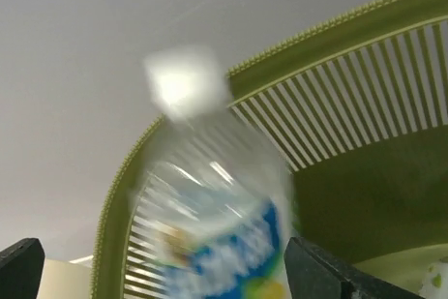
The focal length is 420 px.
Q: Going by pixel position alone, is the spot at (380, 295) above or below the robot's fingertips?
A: Below.
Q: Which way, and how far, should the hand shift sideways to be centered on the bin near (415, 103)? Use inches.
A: 5 inches right.
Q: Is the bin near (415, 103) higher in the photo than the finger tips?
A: Yes.
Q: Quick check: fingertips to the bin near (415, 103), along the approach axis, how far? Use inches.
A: Approximately 4 inches.
